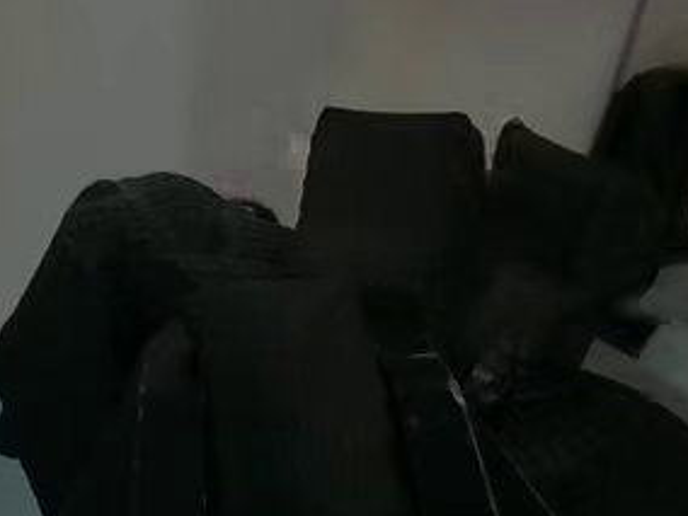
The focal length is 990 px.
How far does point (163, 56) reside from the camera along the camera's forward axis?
1.779 feet

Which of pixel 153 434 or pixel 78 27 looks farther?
pixel 78 27

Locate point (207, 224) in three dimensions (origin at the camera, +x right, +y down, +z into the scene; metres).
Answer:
(-0.019, -0.005, 0.134)

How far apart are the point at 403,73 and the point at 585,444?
0.453 meters

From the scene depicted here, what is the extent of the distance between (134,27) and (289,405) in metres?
0.486

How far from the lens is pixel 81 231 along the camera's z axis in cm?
13.3

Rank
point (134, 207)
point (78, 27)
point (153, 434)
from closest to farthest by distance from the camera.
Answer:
1. point (153, 434)
2. point (134, 207)
3. point (78, 27)

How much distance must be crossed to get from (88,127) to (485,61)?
22.9cm

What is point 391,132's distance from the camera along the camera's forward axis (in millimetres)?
148

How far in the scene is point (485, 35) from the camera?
567mm

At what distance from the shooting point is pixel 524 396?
0.132m

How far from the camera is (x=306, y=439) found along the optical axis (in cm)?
8.4

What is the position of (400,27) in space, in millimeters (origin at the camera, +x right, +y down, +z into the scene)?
(31, -130, 558)

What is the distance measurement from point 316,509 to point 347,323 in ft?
0.078

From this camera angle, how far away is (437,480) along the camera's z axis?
0.266ft

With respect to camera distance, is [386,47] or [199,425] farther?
[386,47]

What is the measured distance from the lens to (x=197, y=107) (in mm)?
549

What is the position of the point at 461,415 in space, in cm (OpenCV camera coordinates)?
(1.0, 1.4, 8.8)

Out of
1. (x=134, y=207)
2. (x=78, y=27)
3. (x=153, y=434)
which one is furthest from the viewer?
(x=78, y=27)

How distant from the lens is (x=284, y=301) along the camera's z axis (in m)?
0.101

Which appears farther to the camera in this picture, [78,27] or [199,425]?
[78,27]

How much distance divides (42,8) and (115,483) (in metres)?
0.501
